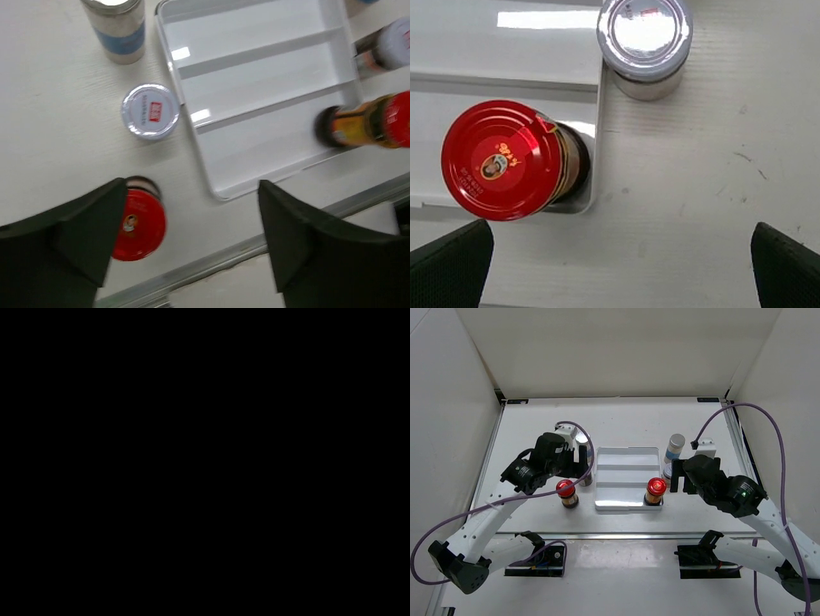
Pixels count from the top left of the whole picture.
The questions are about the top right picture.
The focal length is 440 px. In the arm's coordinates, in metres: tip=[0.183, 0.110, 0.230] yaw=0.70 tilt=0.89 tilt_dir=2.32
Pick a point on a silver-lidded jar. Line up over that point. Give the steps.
Silver-lidded jar: at (644, 34)
Going straight down, the gripper lands at: (646, 203)
Offset right in the image ≈ 0.002 m
Offset up in the image ≈ 0.109 m
Image right, in the arm's axes = (cos(yaw), sin(yaw)) = (cos(0.70), sin(0.70)) = (0.765, 0.644)
Image up, in the arm's axes = (-sin(yaw), cos(yaw)) = (-0.644, 0.765)
Move = offset right × image right + offset up × image up = 0.002 × (0.765, 0.644) + 0.109 × (-0.644, 0.765) = (-0.069, 0.085) m
New position = tip + move = (0.183, 0.110) + (-0.069, 0.085) = (0.114, 0.195) m
Distance to move = √((-0.069)² + 0.085²) = 0.109 m
Lined up before the move (within 0.02 m)? 0.109 ≥ 0.02, so no
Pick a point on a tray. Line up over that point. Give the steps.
Tray: at (449, 44)
Going straight down, the gripper lands at: (646, 203)
Offset right in the image ≈ -0.167 m
Offset up in the image ≈ 0.132 m
Image right, in the arm's axes = (cos(yaw), sin(yaw)) = (cos(0.70), sin(0.70)) = (0.765, 0.644)
Image up, in the arm's axes = (-sin(yaw), cos(yaw)) = (-0.644, 0.765)
Move = offset right × image right + offset up × image up = -0.167 × (0.765, 0.644) + 0.132 × (-0.644, 0.765) = (-0.213, -0.007) m
New position = tip + move = (0.183, 0.110) + (-0.213, -0.007) = (-0.030, 0.103) m
Distance to move = √((-0.213)² + (-0.007)²) = 0.213 m
Lined up before the move (within 0.02 m)? 0.213 ≥ 0.02, so no
